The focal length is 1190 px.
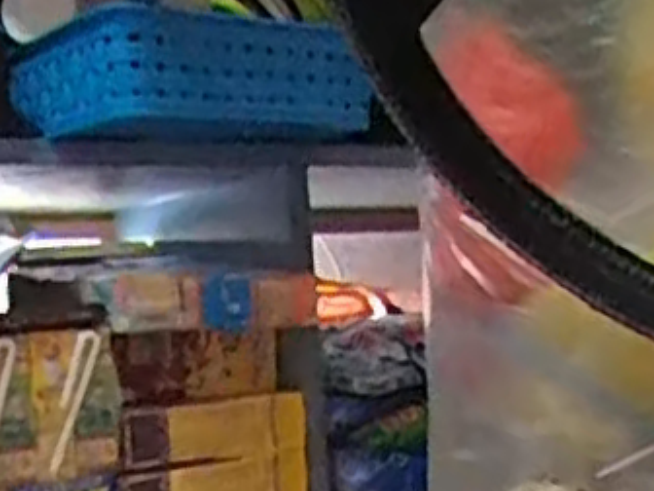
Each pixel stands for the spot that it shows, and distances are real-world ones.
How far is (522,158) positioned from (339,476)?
1.121 ft

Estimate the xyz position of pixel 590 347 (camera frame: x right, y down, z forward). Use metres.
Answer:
(0.122, 0.047, 0.547)

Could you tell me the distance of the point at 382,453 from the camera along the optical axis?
0.83 meters

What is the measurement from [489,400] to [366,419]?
0.26 meters

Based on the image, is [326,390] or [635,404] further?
[326,390]

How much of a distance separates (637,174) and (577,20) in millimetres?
77

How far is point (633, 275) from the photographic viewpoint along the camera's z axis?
558 millimetres

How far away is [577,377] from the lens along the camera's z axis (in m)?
0.55

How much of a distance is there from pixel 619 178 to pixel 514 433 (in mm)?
133

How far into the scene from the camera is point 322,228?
50.11 inches

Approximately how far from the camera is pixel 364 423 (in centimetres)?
83.5

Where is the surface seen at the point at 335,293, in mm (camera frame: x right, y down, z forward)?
(9, 48, 1205)

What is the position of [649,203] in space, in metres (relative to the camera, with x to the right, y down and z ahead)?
(0.149, -0.019, 0.545)

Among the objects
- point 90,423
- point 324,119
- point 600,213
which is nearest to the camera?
point 600,213

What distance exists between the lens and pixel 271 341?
0.83 m

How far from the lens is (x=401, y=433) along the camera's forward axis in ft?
2.72

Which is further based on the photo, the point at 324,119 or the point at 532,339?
the point at 324,119

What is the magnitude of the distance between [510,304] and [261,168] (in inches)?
13.41

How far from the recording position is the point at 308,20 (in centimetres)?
76.1

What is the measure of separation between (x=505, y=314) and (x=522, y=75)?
113 millimetres

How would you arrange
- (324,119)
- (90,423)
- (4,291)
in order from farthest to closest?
(4,291) > (324,119) > (90,423)

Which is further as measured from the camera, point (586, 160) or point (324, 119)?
point (324, 119)

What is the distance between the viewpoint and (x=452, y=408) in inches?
24.12
